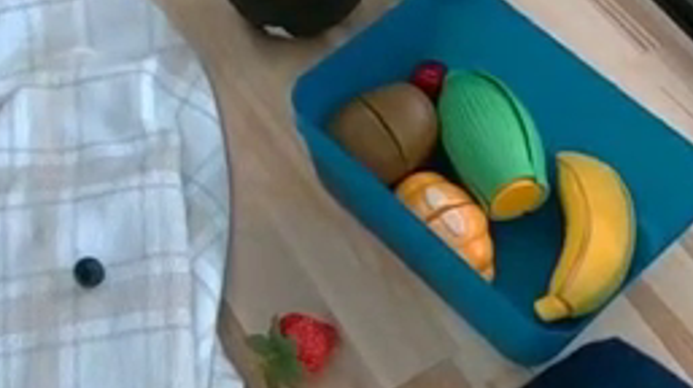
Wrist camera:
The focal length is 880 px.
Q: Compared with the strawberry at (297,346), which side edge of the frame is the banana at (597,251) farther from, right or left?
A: Left.
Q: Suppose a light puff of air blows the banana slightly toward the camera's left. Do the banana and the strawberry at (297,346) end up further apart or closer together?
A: Closer together.
